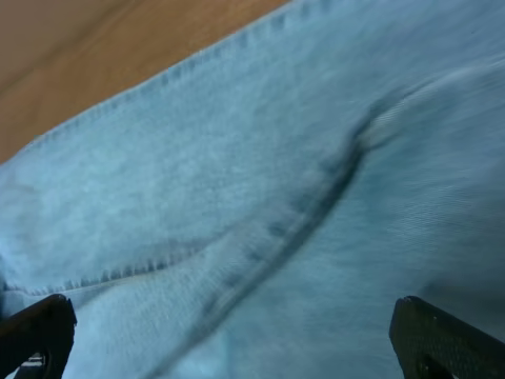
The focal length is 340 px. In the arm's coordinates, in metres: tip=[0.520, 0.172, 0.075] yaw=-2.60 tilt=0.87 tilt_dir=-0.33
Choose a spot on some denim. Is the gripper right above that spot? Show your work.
Denim: pixel (323, 175)
Going straight down, the gripper lands at: (337, 291)
Error right in the image ≈ -0.004 m
Error up in the image ≈ 0.055 m
Image right, in the arm's axes = (cos(yaw), sin(yaw)) = (cos(-2.60), sin(-2.60)) = (-0.857, -0.516)
Image up, in the arm's axes = (-sin(yaw), cos(yaw)) = (0.516, -0.857)
Move = error right × image right + error up × image up = -0.004 × (-0.857, -0.516) + 0.055 × (0.516, -0.857) = (0.032, -0.045) m
Goal = tip + move = (0.520, 0.172) + (0.032, -0.045) = (0.552, 0.127) m
Distance to move = √(0.032² + (-0.045)²) = 0.055 m
Lined up (within 0.02 m)? 0.055 ≥ 0.02, so no
